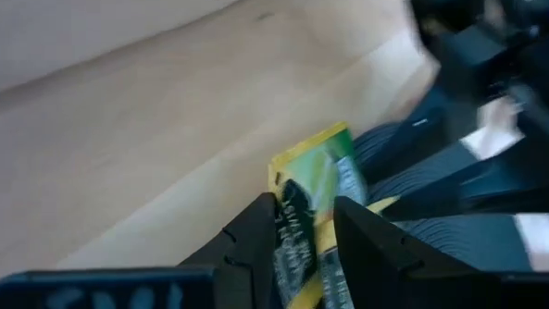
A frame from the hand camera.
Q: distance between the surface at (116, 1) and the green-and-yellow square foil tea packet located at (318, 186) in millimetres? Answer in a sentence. The Euclidean distance from the surface at (116, 1) to the green-and-yellow square foil tea packet located at (318, 186) measures 104 mm.
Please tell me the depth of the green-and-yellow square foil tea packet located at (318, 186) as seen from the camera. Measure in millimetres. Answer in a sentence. The depth at the green-and-yellow square foil tea packet located at (318, 186) is 130 mm.
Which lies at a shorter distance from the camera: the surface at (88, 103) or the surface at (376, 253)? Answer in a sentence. Of the two, the surface at (88, 103) and the surface at (376, 253), the one nearest the camera is the surface at (376, 253).
